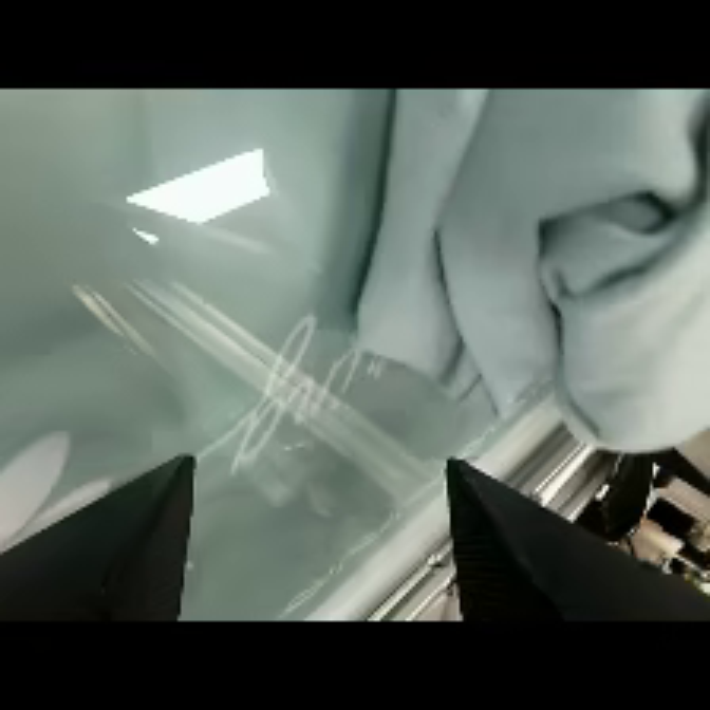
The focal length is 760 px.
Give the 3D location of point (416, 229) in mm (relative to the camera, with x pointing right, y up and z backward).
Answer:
(24, 39, -214)

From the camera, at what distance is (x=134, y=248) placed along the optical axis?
5.59 inches

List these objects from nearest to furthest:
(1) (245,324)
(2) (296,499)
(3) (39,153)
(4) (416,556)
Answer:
1. (3) (39,153)
2. (1) (245,324)
3. (2) (296,499)
4. (4) (416,556)

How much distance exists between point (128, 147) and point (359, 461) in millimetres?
167

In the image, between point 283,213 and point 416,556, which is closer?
point 283,213

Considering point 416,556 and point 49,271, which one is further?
point 416,556

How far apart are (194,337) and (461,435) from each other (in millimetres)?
201

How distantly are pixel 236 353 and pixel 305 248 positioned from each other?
1.19 inches

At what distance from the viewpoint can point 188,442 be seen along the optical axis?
7.36 inches

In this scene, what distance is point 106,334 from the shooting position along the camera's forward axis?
5.79 inches

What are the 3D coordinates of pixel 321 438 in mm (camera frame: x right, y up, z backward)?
(-3, -23, -242)

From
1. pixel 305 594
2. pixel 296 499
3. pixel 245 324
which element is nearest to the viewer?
pixel 245 324

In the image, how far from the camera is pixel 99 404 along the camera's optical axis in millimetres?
156

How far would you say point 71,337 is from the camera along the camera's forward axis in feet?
0.462

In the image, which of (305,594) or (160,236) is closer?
(160,236)

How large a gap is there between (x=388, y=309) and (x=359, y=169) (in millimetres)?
53

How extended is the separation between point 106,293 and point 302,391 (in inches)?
3.34

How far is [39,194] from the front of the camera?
12.1cm

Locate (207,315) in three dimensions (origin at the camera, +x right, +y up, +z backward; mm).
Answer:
(-27, 11, -168)

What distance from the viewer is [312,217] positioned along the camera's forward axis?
178 mm

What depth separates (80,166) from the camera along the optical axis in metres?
0.125

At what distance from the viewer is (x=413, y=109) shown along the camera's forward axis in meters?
0.184

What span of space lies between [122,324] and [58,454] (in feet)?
0.100
